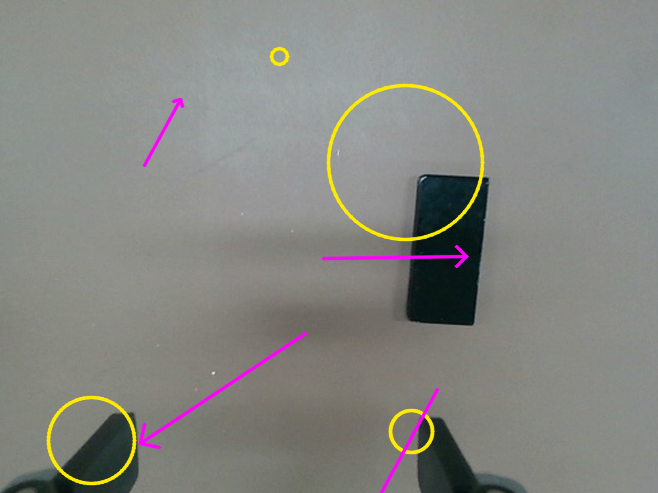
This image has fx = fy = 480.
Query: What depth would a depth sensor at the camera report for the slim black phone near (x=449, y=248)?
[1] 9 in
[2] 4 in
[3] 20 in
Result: 3
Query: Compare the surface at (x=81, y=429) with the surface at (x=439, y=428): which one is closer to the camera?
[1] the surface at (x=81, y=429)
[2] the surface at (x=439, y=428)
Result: 2
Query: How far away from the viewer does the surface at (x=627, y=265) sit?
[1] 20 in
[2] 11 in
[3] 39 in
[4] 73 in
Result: 1
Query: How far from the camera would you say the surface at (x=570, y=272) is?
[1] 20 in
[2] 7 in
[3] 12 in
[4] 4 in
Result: 1
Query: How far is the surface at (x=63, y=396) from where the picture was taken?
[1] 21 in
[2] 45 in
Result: 1
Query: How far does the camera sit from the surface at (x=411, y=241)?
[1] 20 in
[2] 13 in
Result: 1
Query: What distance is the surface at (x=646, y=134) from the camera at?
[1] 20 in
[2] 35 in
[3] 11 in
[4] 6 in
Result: 1
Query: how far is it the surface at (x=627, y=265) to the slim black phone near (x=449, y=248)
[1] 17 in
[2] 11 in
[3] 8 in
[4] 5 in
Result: 3
